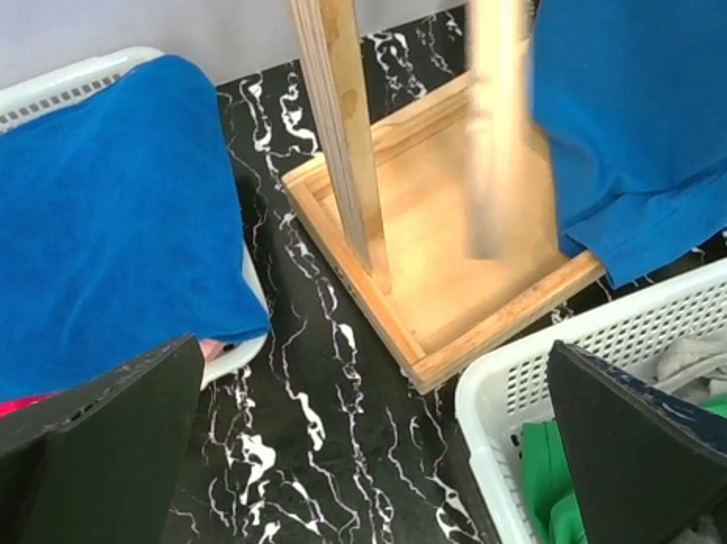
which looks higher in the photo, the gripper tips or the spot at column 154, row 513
the gripper tips
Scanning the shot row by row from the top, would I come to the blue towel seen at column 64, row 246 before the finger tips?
yep
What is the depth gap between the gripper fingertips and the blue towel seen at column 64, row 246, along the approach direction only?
about 24.7cm
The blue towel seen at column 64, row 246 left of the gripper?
yep
